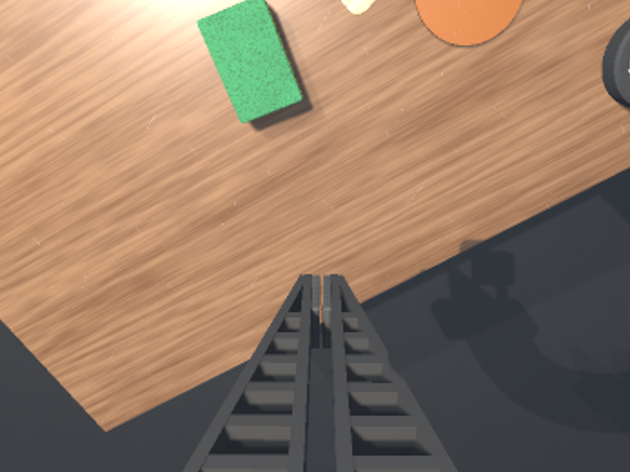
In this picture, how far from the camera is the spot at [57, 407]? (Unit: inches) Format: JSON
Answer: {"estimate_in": 52.1}
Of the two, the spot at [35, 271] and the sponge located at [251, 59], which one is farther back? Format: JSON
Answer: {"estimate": "spot at [35, 271]"}
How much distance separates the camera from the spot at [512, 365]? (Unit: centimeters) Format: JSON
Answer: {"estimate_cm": 130.6}
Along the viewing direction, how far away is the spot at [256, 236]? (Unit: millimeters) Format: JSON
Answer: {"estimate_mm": 459}
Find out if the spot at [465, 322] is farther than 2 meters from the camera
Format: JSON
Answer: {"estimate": false}
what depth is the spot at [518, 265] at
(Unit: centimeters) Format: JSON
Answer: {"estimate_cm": 118.4}
